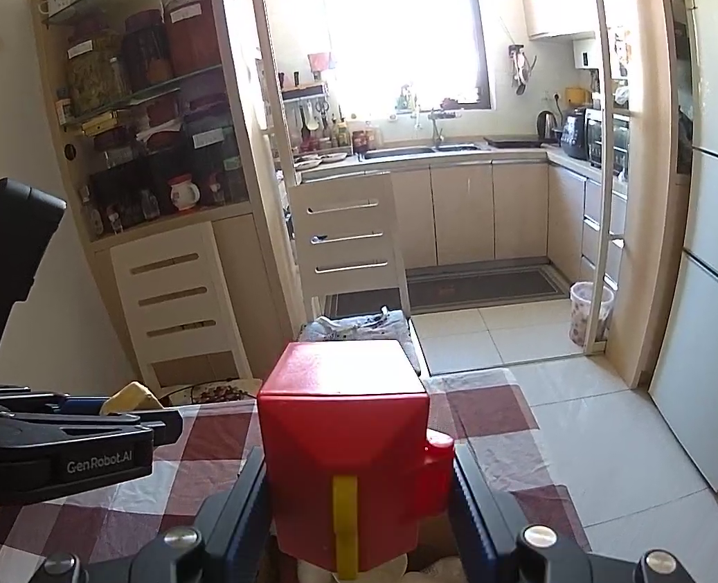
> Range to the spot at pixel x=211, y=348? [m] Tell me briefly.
About 1.3 m from the camera.
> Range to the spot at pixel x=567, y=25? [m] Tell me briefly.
About 2.0 m from the camera.
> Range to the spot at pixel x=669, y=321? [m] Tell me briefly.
About 1.3 m from the camera.
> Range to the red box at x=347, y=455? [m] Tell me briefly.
About 0.1 m from the camera.
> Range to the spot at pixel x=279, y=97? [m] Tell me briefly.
About 1.3 m from the camera.
